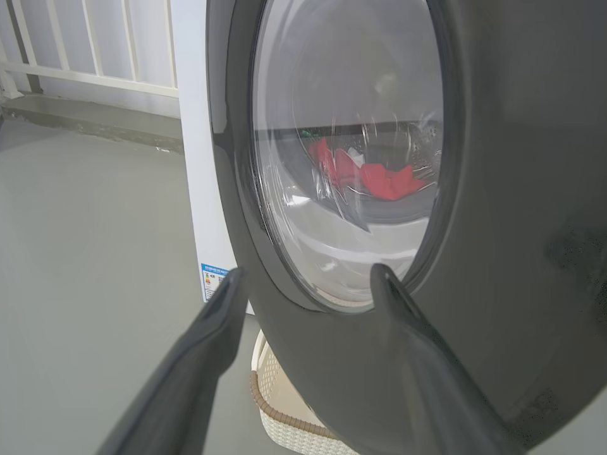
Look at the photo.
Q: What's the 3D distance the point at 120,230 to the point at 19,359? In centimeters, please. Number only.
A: 35.6
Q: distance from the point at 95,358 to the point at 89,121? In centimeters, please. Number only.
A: 84.3
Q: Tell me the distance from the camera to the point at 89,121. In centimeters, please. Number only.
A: 104.8
